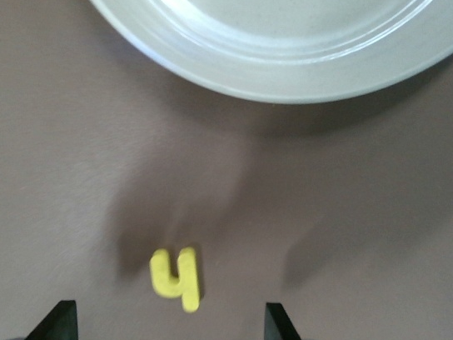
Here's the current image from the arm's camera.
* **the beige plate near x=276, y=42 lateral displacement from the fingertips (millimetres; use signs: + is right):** 46
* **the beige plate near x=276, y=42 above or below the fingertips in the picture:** above
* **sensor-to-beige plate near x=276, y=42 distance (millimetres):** 138
